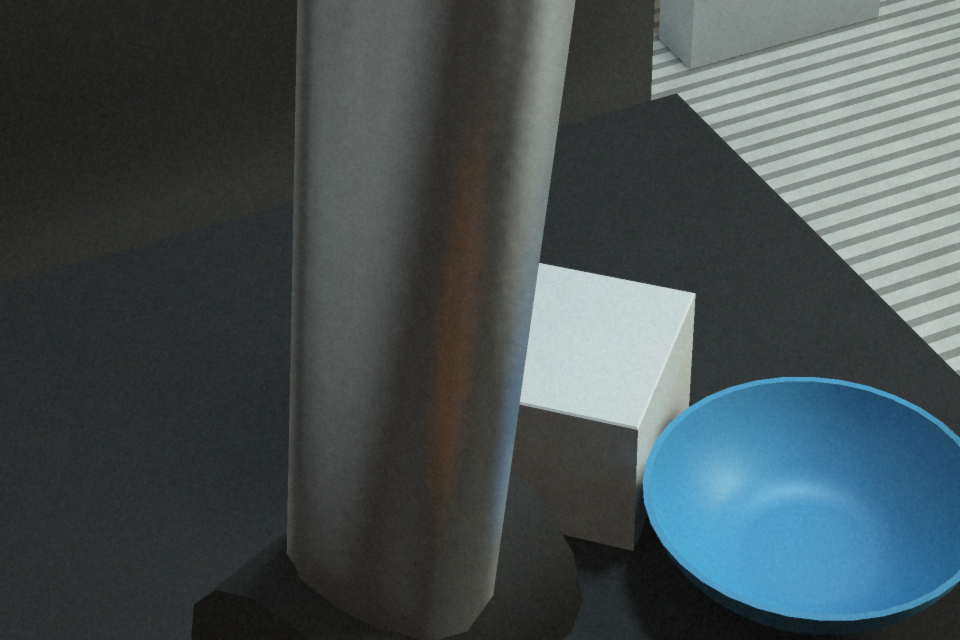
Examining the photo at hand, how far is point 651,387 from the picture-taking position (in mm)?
808

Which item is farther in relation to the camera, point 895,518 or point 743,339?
point 743,339

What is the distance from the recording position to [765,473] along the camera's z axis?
856 millimetres

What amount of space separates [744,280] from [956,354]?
1028 millimetres

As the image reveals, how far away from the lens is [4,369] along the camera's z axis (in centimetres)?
93.5

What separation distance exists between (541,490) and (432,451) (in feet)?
0.970

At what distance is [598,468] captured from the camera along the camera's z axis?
2.659 ft

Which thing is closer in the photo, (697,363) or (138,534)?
(138,534)

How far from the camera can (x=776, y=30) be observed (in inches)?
93.16

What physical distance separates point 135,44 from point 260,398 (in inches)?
8.05

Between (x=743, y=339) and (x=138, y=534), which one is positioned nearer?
(x=138, y=534)

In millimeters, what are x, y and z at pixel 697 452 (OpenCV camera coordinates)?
(92, 56, 845)

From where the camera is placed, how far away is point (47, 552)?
0.842 m

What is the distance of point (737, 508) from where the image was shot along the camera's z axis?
846mm

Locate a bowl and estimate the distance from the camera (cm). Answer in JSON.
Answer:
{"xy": [809, 503], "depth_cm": 84.8}

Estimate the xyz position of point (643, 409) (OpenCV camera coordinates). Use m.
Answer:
(0.066, 0.036, 0.798)

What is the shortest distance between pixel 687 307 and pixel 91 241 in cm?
36.0

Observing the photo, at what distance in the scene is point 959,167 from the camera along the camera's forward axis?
2.185m
